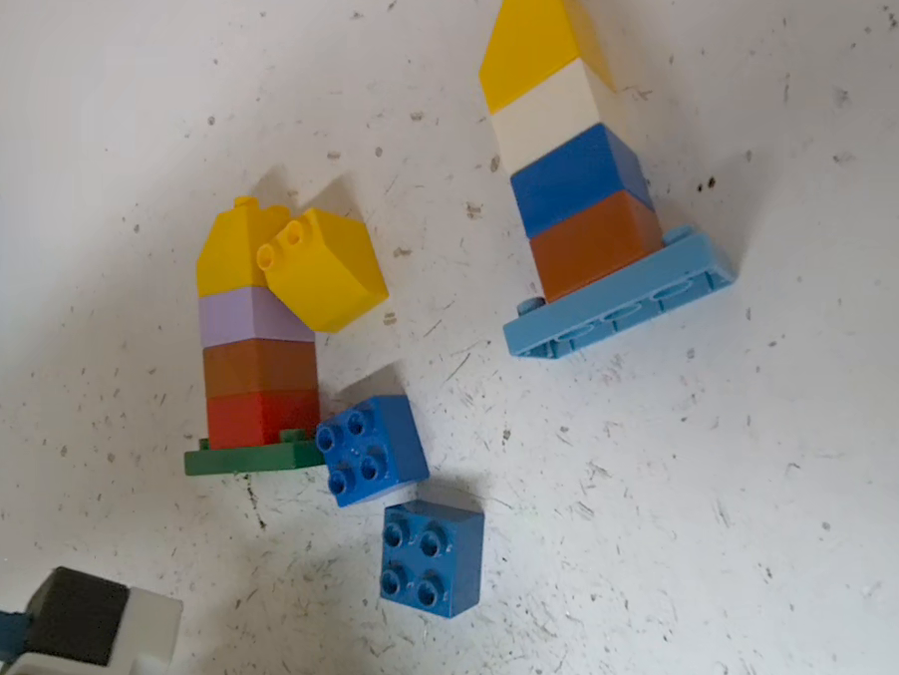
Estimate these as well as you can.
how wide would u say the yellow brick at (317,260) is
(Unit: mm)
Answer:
about 42 millimetres
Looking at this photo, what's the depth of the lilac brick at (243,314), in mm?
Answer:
about 264 millimetres
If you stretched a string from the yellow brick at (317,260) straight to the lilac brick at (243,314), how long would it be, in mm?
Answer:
about 40 millimetres
